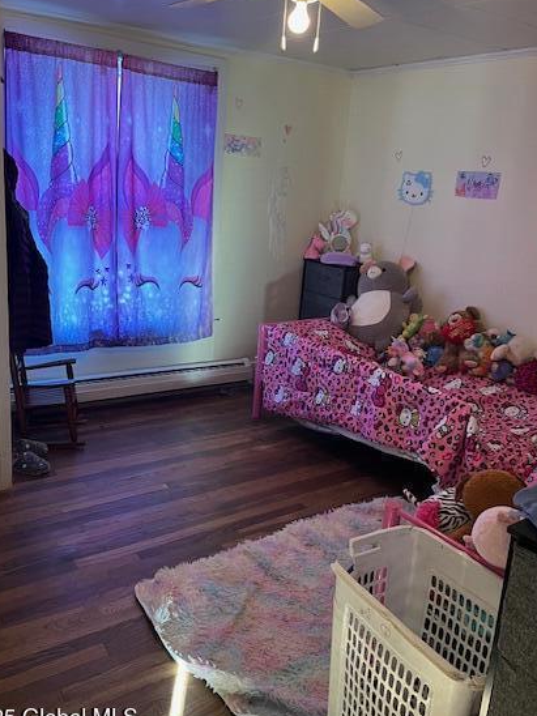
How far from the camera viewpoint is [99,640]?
2157 mm

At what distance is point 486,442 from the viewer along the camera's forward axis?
2.87 m

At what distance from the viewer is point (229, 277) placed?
4.51 m

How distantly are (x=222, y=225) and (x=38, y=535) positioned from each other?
244 cm

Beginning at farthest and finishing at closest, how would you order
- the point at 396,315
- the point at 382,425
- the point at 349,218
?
the point at 349,218 > the point at 396,315 > the point at 382,425

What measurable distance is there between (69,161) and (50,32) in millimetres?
685

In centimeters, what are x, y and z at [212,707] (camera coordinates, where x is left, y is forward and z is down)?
(17, 194, 105)

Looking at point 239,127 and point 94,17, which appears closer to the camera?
point 94,17

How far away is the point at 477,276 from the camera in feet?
12.7

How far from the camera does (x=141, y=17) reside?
3.37 metres

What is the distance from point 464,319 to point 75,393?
2306 mm

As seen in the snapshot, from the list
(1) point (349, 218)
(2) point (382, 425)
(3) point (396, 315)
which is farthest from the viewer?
(1) point (349, 218)

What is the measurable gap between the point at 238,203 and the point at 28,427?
6.68 feet

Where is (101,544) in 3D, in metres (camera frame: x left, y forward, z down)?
(0.70, 2.68, 0.78)

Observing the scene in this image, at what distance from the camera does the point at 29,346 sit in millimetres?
3259

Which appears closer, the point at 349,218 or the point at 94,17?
the point at 94,17

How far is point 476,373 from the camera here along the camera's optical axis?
3556mm

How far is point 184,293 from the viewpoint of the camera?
421cm

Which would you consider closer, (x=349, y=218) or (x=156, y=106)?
(x=156, y=106)

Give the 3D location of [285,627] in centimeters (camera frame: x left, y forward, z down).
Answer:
(-6, 228, 95)

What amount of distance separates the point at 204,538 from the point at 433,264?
7.77 feet

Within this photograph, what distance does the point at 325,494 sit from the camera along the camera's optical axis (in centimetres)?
324

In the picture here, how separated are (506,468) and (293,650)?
1.23 meters
